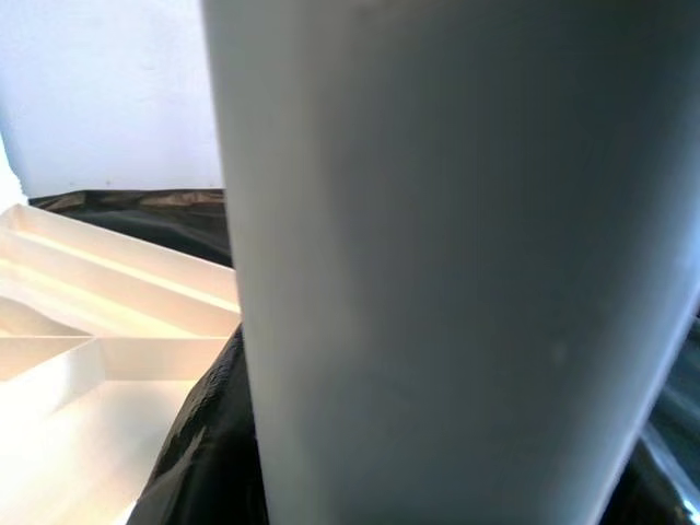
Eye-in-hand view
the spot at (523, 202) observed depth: 1.9 in
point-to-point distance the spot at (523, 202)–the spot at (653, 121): 0.6 in
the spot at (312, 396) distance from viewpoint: 2.4 in
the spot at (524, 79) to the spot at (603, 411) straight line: 1.8 in
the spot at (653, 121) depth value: 1.9 in
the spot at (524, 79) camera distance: 1.8 in
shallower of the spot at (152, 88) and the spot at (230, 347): the spot at (230, 347)
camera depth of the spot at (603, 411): 2.4 in
